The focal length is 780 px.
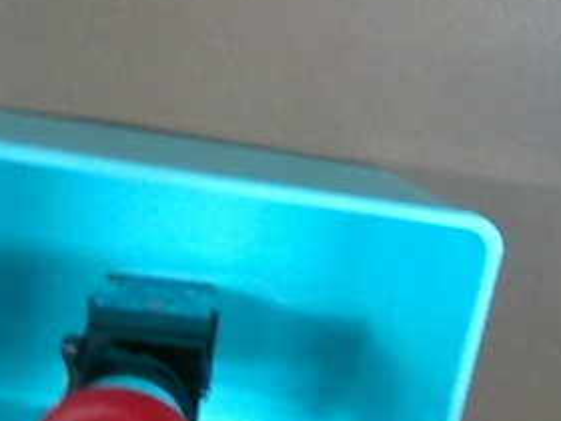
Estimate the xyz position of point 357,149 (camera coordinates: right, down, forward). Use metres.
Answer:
(0.023, -0.018, 0.231)

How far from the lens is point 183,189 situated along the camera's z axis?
230mm

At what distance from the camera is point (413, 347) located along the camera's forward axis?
0.666ft

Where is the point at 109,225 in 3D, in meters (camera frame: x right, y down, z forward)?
(-0.052, 0.004, 0.232)

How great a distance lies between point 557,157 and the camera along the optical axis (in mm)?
236

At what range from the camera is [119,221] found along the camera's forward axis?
231mm

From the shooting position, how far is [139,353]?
0.19m

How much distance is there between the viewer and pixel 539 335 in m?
0.25

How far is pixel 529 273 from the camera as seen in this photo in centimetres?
24.5

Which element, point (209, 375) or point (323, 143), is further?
point (323, 143)

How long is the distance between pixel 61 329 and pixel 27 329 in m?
0.01

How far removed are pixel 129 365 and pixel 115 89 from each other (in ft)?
0.27

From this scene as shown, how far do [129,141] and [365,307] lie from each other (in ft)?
0.31

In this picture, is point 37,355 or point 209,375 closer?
point 209,375

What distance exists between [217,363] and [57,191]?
74 millimetres

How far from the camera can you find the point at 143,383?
173 millimetres

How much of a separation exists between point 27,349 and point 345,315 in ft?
0.33

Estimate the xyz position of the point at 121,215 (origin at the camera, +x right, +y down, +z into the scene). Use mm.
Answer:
(-48, 1, 231)

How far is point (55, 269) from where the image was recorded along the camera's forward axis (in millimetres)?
234

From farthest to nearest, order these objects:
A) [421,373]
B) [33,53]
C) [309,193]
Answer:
[33,53]
[421,373]
[309,193]

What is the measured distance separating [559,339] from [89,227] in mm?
152

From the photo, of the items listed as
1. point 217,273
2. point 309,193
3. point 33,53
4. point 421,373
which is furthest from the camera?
point 217,273

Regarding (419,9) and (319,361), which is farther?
(319,361)
